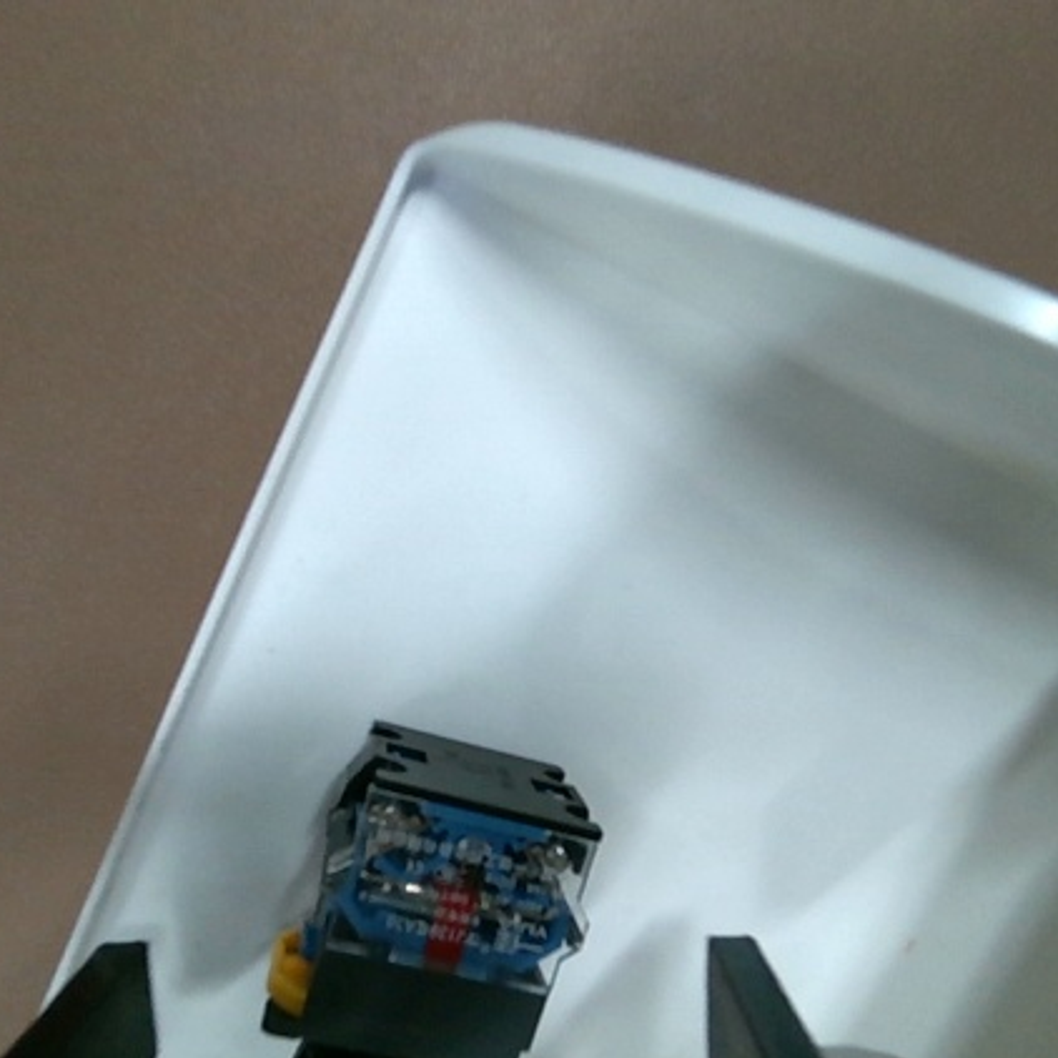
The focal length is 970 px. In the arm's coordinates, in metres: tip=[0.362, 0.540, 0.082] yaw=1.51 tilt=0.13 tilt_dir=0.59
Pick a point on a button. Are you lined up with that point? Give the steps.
Button: at (439, 906)
Going straight down, the gripper lands at: (428, 958)
Error right in the picture ≈ 0.001 m
Error up in the picture ≈ 0.026 m
Picture right, in the arm's axes = (cos(yaw), sin(yaw)) = (cos(1.51), sin(1.51)) = (0.061, 0.998)
Picture up, in the arm's axes = (-sin(yaw), cos(yaw)) = (-0.998, 0.061)
Move = error right × picture right + error up × picture up = 0.001 × (0.061, 0.998) + 0.026 × (-0.998, 0.061) = (-0.026, 0.003) m
Goal = tip + move = (0.362, 0.540) + (-0.026, 0.003) = (0.336, 0.543) m
Distance to move = √((-0.026)² + 0.003²) = 0.026 m
Lined up (within 0.02 m)? 0.026 ≥ 0.02, so no
